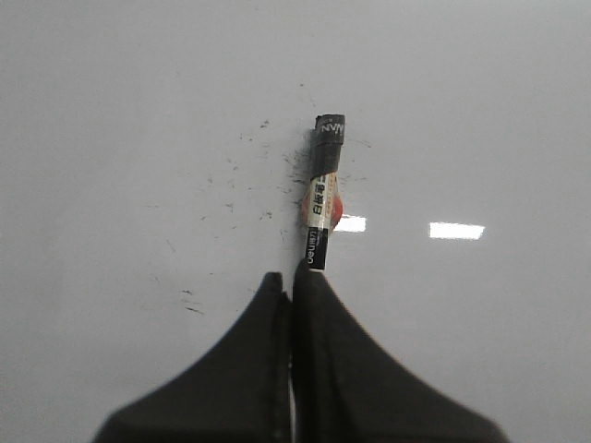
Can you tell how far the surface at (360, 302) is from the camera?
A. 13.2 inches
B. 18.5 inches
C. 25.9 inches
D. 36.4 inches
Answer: A. 13.2 inches
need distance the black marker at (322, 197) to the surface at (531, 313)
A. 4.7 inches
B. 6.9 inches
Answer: B. 6.9 inches
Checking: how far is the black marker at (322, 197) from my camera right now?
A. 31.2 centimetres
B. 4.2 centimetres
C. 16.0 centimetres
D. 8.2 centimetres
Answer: A. 31.2 centimetres
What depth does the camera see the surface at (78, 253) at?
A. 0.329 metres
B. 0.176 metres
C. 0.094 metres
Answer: A. 0.329 metres
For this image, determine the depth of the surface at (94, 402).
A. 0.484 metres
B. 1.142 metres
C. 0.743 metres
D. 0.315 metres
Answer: D. 0.315 metres
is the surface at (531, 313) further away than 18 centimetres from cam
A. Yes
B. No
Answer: A. Yes
